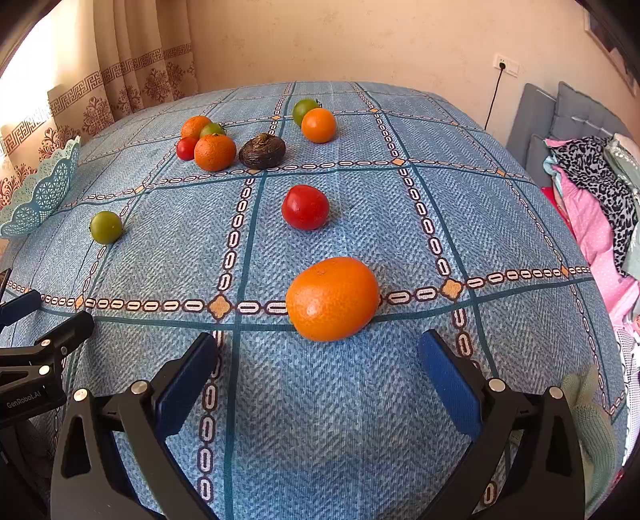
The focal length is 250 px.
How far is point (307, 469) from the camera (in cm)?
7.6
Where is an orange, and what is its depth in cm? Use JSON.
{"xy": [332, 299], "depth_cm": 9.5}
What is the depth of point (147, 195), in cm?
18.6
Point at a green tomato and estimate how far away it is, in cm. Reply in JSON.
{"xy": [303, 105], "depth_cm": 23.1}
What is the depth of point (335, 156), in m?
0.206
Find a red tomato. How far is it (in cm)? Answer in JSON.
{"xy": [305, 206], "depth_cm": 14.0}
